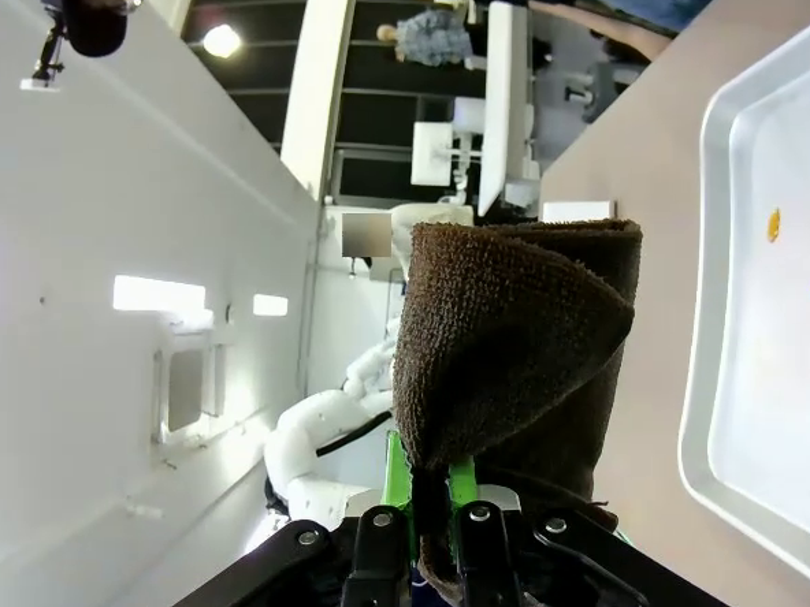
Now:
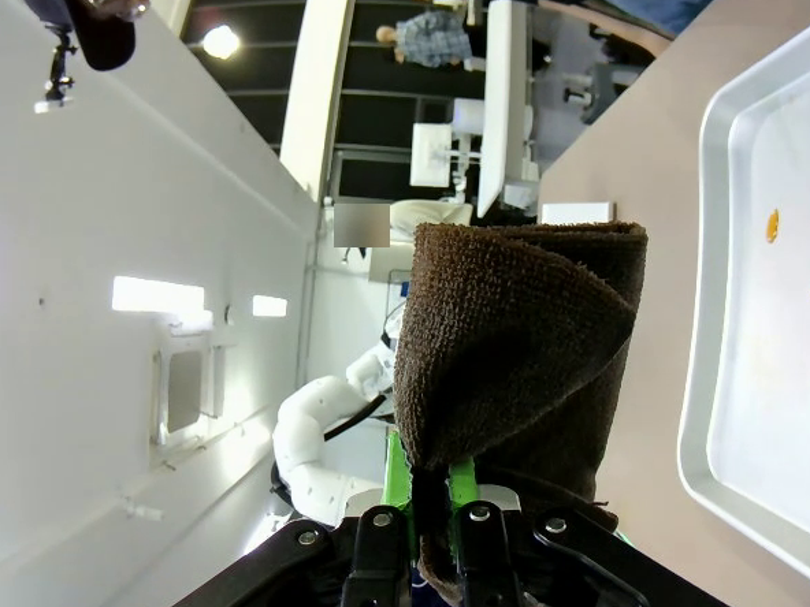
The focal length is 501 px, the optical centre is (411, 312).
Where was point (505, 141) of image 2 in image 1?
[506, 140]
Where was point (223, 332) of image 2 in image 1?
[224, 331]
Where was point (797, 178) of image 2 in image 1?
[798, 177]
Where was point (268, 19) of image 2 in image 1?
[269, 18]
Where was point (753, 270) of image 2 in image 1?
[754, 269]
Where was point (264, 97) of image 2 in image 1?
[265, 96]
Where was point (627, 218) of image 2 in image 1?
[624, 215]
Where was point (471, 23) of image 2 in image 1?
[472, 22]
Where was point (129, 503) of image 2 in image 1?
[129, 502]
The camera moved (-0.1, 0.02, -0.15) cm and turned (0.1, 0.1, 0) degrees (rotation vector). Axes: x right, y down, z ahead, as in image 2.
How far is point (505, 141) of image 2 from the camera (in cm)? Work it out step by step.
Match in image 1: (506, 140)
Lens distortion: too large to triangulate
Depth by eye ~ 187.4 cm
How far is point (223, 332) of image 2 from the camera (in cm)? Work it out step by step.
Match in image 1: (224, 331)
Lens distortion: too large to triangulate
Depth by eye ~ 363.8 cm
